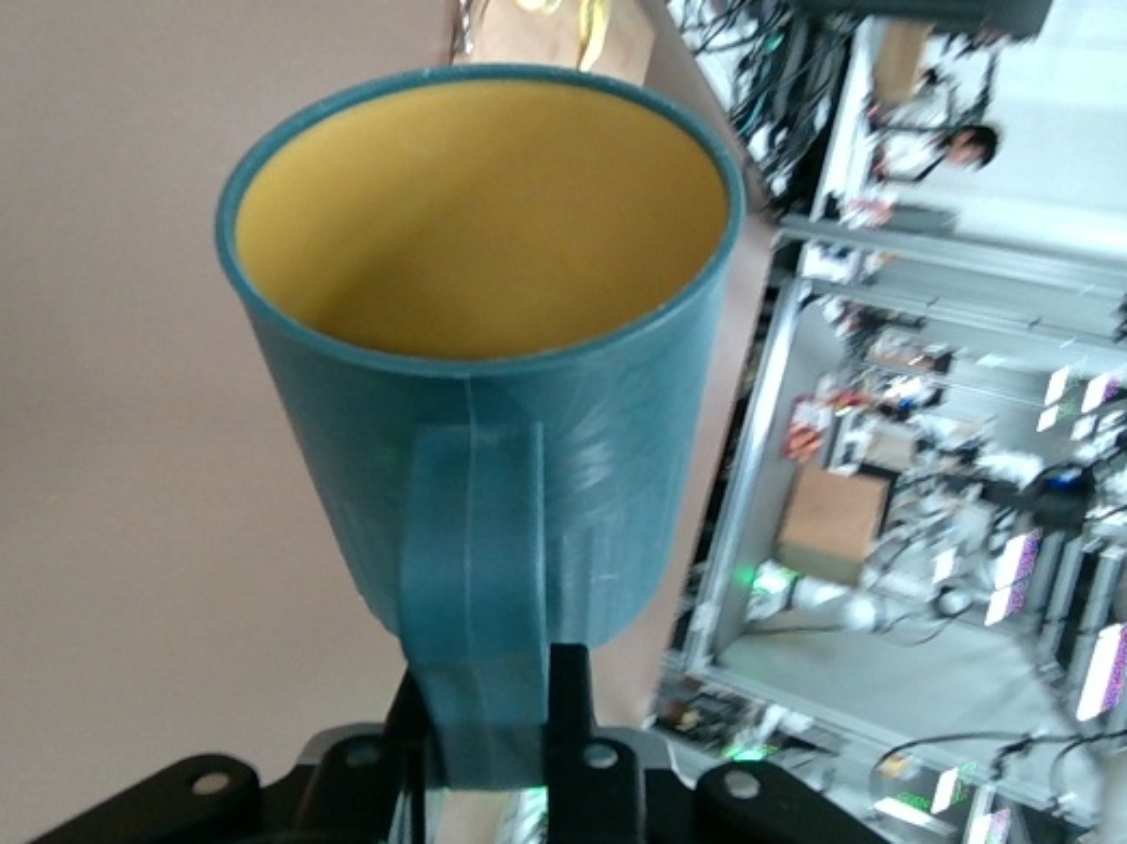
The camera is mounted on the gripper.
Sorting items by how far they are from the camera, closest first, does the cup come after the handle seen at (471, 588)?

yes

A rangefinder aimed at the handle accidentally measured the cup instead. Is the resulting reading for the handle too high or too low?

too high

